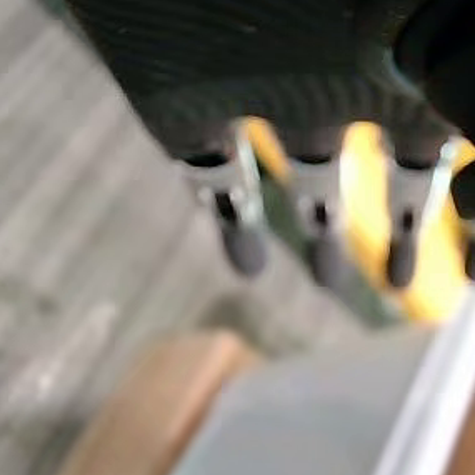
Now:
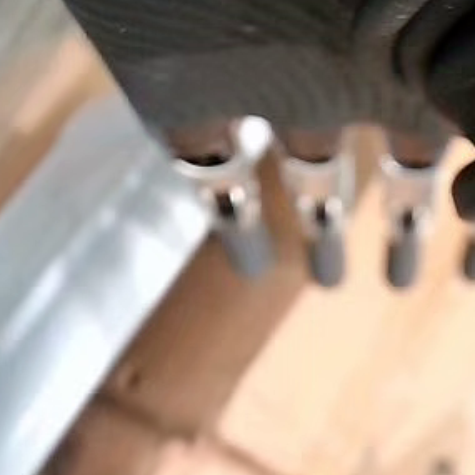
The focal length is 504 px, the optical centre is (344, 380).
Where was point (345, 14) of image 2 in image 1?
on the gripper
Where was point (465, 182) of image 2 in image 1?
on the gripper
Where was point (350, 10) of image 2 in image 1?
on the gripper
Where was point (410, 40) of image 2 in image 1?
on the gripper
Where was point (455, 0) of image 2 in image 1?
on the gripper
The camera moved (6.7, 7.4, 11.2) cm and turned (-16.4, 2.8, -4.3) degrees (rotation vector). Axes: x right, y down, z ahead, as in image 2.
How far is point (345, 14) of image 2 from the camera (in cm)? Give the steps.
Same point in image 1: it moves with the camera, so can't triangulate
Depth by eye: about 6.7 cm
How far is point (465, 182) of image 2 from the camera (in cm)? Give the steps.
Same point in image 1: it moves with the camera, so can't triangulate
Depth by eye: about 6.9 cm
